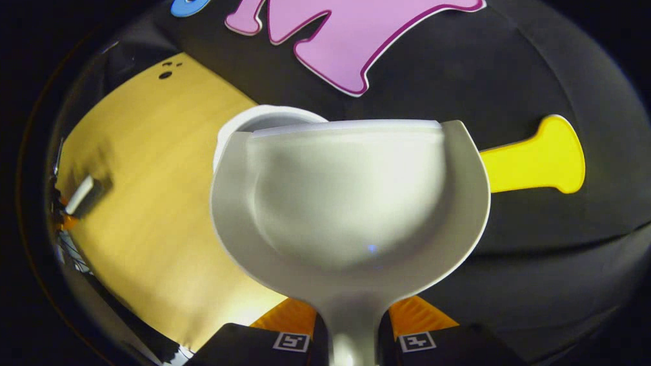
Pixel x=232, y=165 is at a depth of 165 millimeters.
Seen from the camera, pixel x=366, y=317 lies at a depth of 88 millimeters.
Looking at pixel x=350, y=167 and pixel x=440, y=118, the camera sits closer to pixel x=350, y=167.
